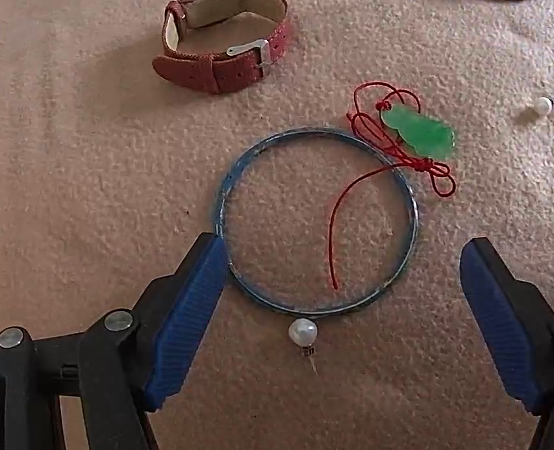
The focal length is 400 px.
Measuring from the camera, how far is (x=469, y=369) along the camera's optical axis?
4.55 inches

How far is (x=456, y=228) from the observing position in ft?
0.433

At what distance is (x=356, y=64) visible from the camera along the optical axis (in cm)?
15.9

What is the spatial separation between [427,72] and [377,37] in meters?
0.029

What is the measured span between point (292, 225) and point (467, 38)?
0.124 m

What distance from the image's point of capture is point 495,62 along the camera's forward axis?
15.4cm

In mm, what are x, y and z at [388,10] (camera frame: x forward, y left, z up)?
(169, -53, 104)

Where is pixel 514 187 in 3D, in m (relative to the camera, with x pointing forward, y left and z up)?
(0.134, -0.090, 0.011)

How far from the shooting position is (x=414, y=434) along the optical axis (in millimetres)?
111

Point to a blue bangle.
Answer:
[316, 300]

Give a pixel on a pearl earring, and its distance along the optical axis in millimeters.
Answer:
(303, 332), 122 millimeters

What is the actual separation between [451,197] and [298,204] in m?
0.056

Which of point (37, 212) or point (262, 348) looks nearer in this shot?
point (262, 348)

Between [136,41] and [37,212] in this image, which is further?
[136,41]

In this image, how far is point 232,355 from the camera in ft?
0.409

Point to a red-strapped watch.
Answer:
[222,47]

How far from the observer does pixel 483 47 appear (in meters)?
0.158

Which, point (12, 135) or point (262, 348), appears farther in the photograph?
point (12, 135)

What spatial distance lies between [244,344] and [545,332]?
0.287ft

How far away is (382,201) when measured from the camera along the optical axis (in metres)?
0.138

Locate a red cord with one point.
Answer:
(425, 165)
